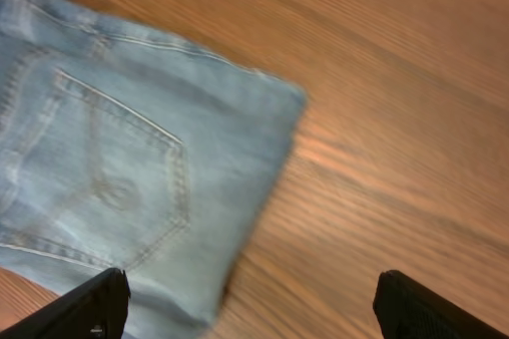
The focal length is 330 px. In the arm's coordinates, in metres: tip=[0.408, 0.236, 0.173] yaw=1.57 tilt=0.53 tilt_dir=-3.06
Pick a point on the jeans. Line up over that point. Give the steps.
Jeans: pixel (112, 137)
Where the gripper would land: (262, 230)
Offset right in the picture ≈ -0.112 m
Offset up in the picture ≈ 0.072 m
Picture right, in the arm's axes = (cos(yaw), sin(yaw)) = (cos(1.57), sin(1.57)) = (0.001, 1.000)
Picture up, in the arm's axes = (-sin(yaw), cos(yaw)) = (-1.000, 0.001)
Move = offset right × picture right + offset up × picture up = -0.112 × (0.001, 1.000) + 0.072 × (-1.000, 0.001) = (-0.072, -0.112) m
New position = tip + move = (0.408, 0.236) + (-0.072, -0.112) = (0.336, 0.124) m
Length of the move = √((-0.072)² + (-0.112)²) = 0.133 m
Lined up already (within 0.02 m)? 0.133 ≥ 0.02, so no
